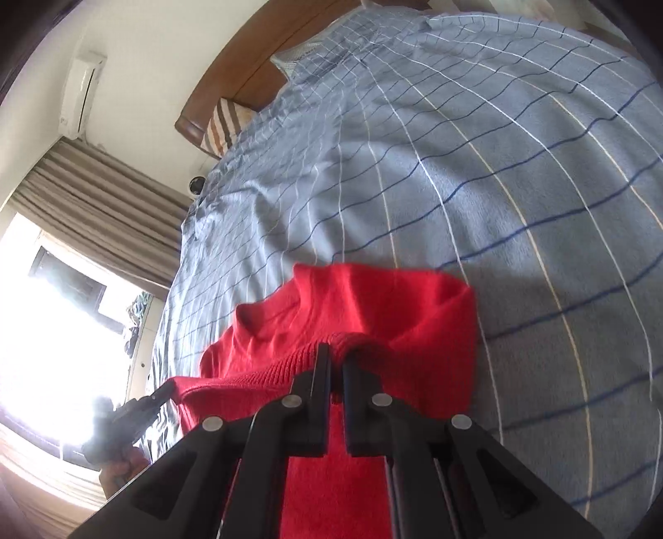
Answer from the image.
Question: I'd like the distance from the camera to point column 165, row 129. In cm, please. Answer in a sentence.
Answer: I'd estimate 138.5 cm.

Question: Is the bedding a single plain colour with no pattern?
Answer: No, it has a pattern of crossing lines.

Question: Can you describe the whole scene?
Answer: A black two-fingered gripper is at a red knitted garment lying on a bed with a blue-grey bedspread crossed by white, yellow and dark blue lines. The bed has a brown wooden headboard and a striped pillow, and a white unit is mounted high on the wall. On the left, a bright window sits beneath a grey-brown curtain, and a hand is visible near another dark device.

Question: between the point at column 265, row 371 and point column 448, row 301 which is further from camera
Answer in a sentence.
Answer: I'd go with the point at column 265, row 371.

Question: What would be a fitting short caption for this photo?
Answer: Gripper handling a red sweater on a bed

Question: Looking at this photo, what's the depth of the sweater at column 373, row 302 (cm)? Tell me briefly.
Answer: 16.9 cm from the camera.

